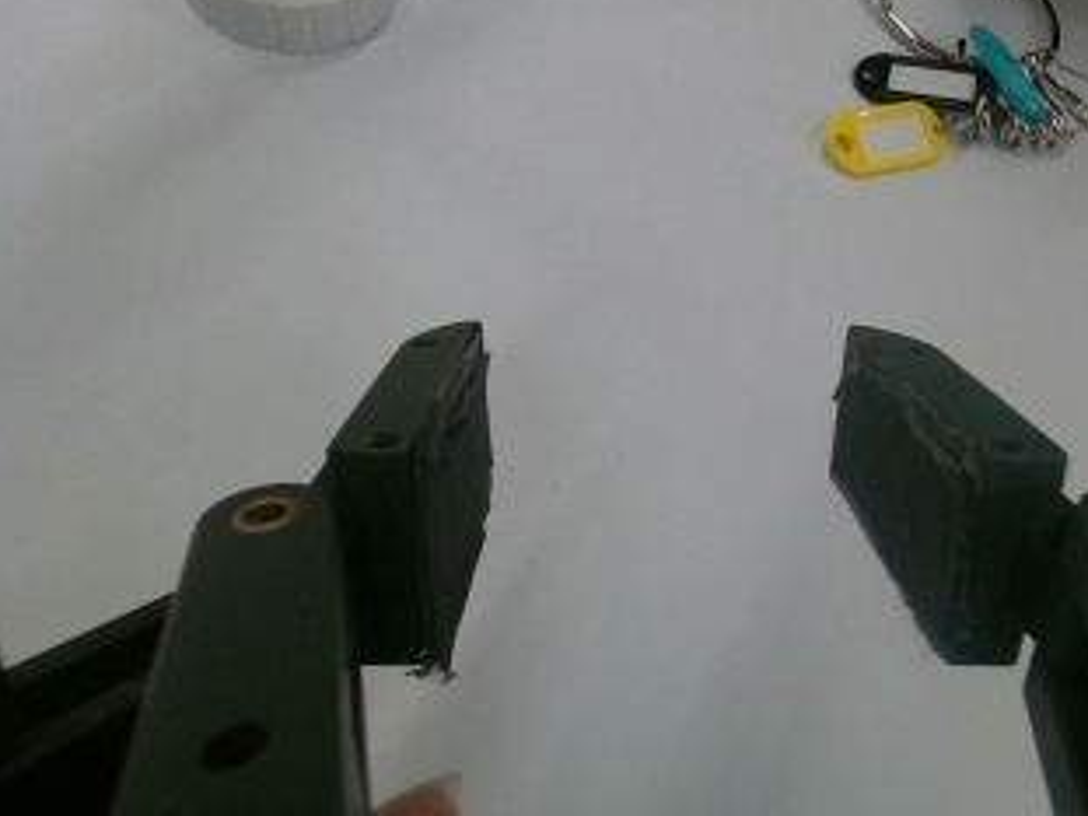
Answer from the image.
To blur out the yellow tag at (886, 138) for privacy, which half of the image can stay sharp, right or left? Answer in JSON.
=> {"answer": "left"}
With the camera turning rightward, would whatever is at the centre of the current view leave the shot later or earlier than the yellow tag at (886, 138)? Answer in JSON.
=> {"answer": "earlier"}
